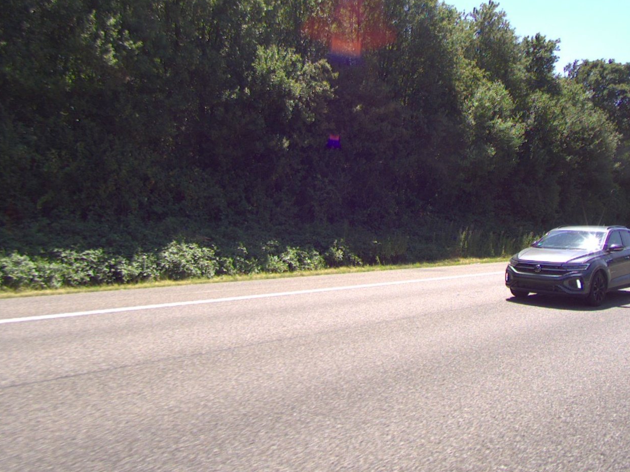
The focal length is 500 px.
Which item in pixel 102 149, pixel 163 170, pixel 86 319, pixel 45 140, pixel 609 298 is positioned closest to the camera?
pixel 86 319

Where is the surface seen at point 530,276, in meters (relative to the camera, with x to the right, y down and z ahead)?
(4.47, 0.82, 10.39)

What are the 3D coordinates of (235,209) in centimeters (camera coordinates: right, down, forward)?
(-323, -103, 2050)

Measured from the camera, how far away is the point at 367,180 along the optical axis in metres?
25.0

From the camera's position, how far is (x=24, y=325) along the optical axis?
295 inches

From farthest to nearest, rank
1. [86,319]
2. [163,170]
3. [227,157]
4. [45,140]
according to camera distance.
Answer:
[227,157] → [163,170] → [45,140] → [86,319]

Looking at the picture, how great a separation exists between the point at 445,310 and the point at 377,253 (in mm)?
11627

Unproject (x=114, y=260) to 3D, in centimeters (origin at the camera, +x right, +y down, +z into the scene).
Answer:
(-569, 67, 1434)

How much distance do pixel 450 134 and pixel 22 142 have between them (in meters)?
21.1

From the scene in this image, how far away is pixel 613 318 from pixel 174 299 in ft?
25.8

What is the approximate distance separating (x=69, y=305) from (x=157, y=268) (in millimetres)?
5729

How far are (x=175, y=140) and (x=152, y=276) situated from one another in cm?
963

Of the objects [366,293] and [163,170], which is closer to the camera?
[366,293]

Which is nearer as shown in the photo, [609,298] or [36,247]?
[609,298]

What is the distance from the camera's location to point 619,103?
4110cm

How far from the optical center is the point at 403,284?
1287 cm

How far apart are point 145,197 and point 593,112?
3370 centimetres

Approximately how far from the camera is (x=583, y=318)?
8150 millimetres

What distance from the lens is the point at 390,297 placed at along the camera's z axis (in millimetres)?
10496

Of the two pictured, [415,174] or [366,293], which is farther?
[415,174]

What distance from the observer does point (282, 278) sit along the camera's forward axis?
1425cm

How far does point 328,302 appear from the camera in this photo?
32.1 feet

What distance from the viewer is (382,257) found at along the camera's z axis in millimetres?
20919
